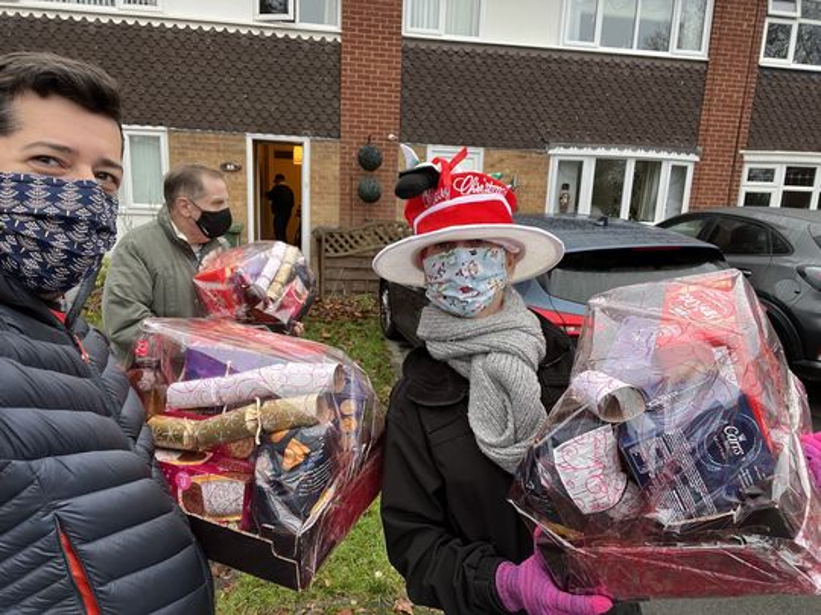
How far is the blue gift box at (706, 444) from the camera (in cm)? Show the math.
Opposite edges: (632, 481), (759, 419)
Actual size ≈ 23.9 cm
Size in pixels = √((759 − 632)² + (481 − 419)²) = 141 px
Focal length ≈ 580 px
Distance = focal length × actual size ÷ size in pixels = 580 × 23.9 ÷ 141 = 98.3 cm
